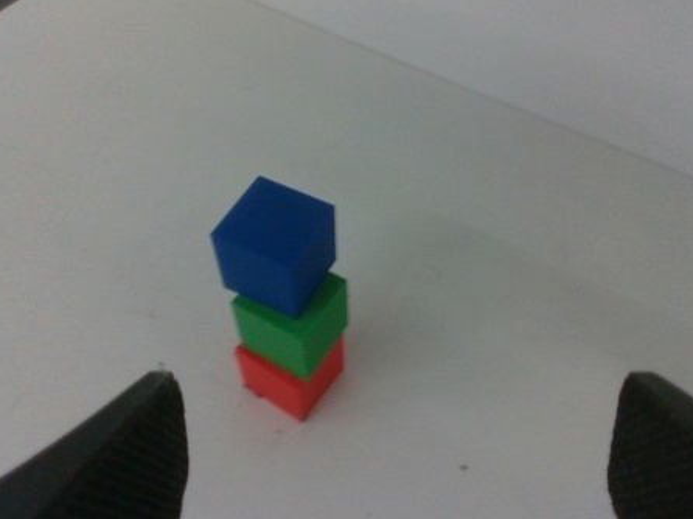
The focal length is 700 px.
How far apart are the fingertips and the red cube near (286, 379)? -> 319 mm
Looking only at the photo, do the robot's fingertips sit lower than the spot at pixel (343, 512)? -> no
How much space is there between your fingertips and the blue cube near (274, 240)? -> 257 mm
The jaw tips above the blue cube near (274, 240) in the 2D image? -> no
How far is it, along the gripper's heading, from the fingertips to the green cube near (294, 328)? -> 252 mm
